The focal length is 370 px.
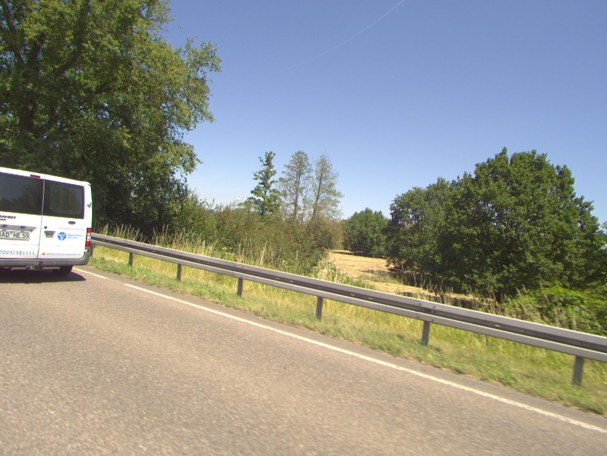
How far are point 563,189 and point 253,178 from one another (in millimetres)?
35448

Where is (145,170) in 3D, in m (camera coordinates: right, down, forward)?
(-10.22, -3.57, 24.82)

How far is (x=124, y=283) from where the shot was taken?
8.27 metres

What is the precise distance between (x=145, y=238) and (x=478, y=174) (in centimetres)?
2589

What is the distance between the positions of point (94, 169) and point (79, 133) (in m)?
1.68

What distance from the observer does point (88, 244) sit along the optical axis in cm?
689

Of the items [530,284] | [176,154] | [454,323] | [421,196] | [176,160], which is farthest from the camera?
[421,196]

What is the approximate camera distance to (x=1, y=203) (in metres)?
5.80

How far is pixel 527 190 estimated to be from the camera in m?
27.8

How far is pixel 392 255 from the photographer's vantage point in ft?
209

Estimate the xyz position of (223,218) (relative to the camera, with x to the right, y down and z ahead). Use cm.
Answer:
(-523, -61, 2477)

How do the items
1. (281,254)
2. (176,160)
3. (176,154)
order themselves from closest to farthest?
(176,160), (176,154), (281,254)

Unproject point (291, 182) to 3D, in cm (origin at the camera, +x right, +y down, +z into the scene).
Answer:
(-176, -659, 5686)

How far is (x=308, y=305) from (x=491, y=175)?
27145 mm

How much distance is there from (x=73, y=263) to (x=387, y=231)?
5617cm

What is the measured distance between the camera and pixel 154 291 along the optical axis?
7.77 metres

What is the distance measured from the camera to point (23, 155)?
18.6 meters

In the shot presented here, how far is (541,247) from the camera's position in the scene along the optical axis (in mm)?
25091

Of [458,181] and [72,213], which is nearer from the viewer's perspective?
[72,213]

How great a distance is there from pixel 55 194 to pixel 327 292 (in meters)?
6.49

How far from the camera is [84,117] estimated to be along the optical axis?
64.3 ft

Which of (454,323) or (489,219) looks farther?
(489,219)

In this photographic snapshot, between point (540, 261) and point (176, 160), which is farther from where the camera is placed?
point (540, 261)
